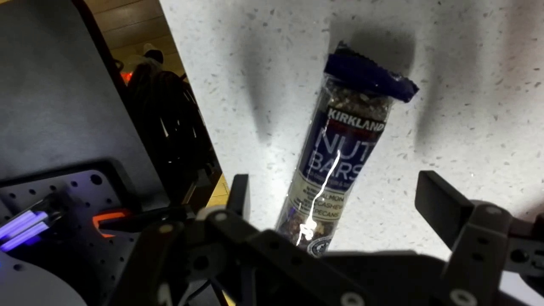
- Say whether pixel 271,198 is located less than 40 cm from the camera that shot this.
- yes
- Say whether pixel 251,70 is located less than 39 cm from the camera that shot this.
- yes
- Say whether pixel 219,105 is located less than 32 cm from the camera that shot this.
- yes
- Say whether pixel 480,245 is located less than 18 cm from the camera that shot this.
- yes
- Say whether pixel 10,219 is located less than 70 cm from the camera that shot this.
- yes
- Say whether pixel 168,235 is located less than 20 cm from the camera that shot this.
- yes
